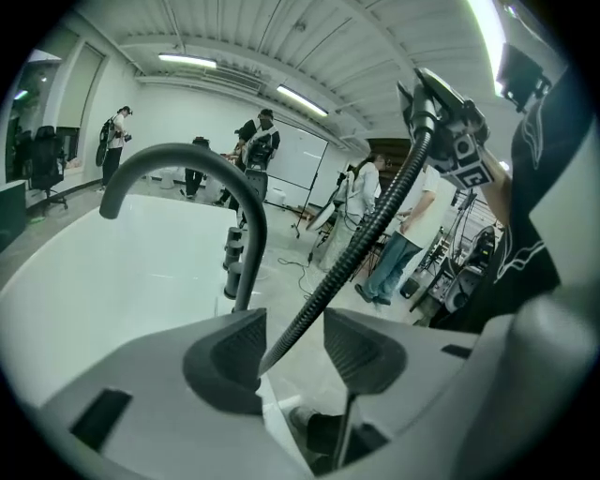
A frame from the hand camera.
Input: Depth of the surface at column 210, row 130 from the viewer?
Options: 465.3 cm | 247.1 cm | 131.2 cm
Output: 247.1 cm
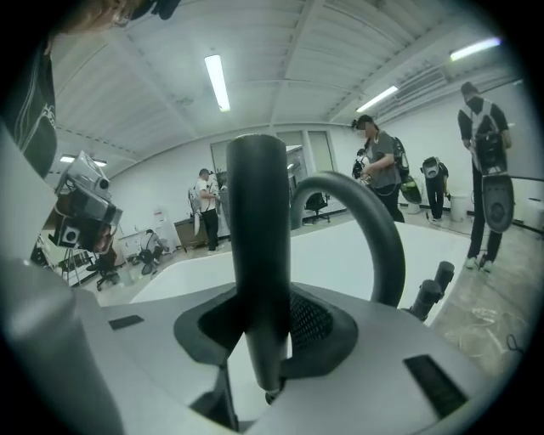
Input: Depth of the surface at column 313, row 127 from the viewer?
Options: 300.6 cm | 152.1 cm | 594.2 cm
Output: 300.6 cm
